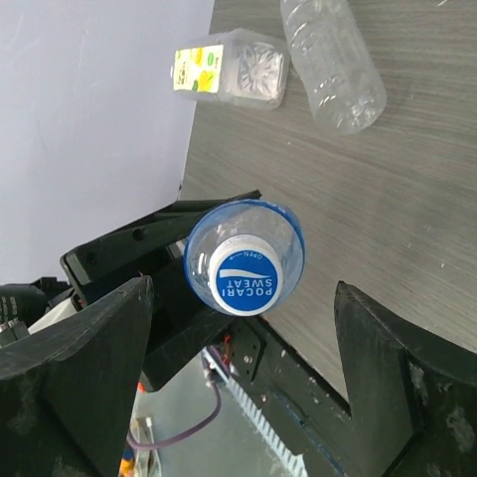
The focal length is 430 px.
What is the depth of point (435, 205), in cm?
34.8
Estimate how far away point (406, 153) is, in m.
0.371
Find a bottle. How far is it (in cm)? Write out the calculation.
Pixel: (330, 57)
Opposite edges: (298, 74), (366, 47)
Apparent span = √((366 − 298)² + (74 − 47)²) = 73 px
True span ≈ 6.1 cm
Depth = focal length × true span / apparent span = 430 × 6.1 / 73 = 35.9 cm
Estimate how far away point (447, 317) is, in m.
0.340
